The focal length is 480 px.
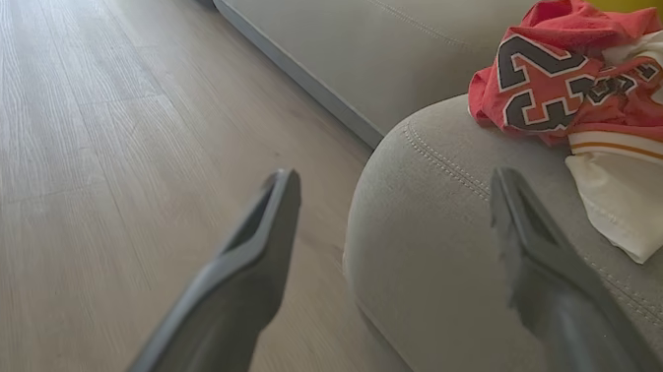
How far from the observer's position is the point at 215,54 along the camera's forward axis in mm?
1450

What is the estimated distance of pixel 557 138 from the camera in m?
0.413

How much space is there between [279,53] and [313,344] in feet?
2.670

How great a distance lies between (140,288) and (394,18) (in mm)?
593

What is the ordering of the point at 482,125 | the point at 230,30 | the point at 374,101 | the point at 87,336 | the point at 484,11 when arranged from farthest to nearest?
the point at 230,30
the point at 374,101
the point at 484,11
the point at 87,336
the point at 482,125

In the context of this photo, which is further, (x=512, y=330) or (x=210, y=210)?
(x=210, y=210)

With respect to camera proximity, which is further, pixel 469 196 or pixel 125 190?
pixel 125 190

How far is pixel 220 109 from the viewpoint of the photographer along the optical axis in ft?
3.903

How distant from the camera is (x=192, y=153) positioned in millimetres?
1032

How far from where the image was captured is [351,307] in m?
0.740

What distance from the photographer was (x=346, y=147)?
3.565 feet

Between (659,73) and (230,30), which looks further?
(230,30)

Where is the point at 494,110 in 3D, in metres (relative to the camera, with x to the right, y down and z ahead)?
(0.150, -0.069, 0.429)

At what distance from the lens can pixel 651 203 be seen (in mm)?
360

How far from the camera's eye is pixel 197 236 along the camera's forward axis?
2.759 feet

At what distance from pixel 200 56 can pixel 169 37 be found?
17.0cm

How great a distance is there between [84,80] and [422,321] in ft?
3.624

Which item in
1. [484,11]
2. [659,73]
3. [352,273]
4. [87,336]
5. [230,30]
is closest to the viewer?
[659,73]

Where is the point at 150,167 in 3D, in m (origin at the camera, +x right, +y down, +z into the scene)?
(-0.343, -0.039, 0.986)

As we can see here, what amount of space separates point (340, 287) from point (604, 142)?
491 mm

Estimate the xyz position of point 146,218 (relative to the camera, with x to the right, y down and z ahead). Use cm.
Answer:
(-30.6, 5.2, 87.2)

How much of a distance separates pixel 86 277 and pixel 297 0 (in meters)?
0.707

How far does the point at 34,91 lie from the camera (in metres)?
1.196
